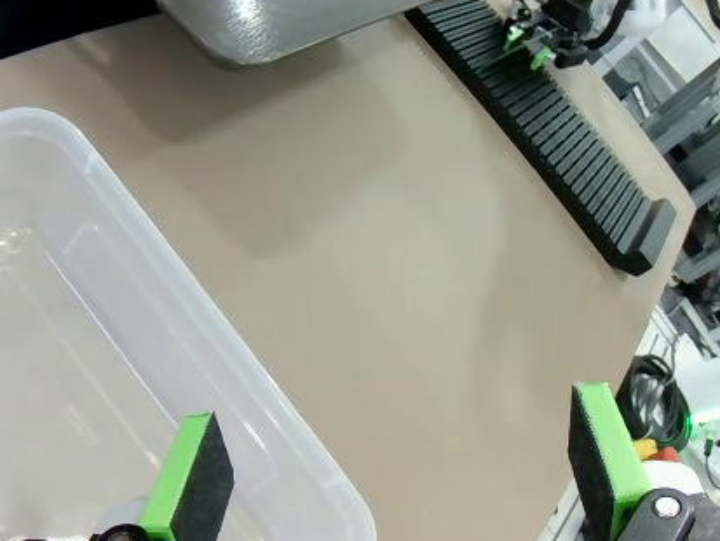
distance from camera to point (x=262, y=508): 0.39 m.
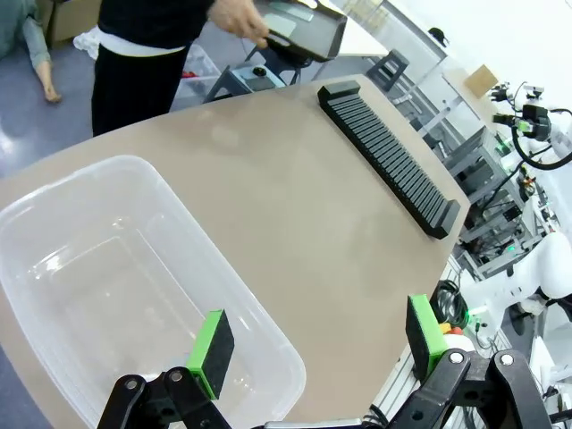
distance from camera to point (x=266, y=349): 0.34 m.
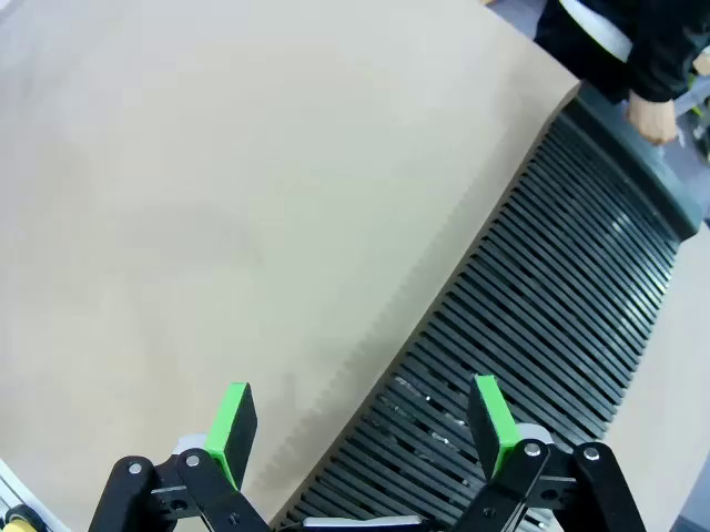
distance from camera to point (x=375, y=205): 0.28 m.
